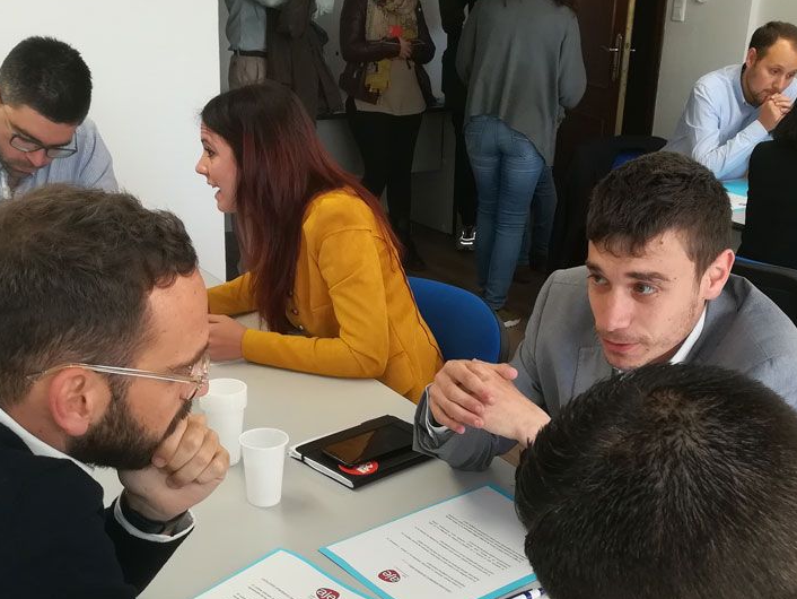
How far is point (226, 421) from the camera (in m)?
1.704
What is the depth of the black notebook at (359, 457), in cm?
168.4
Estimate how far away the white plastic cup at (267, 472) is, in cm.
152.1
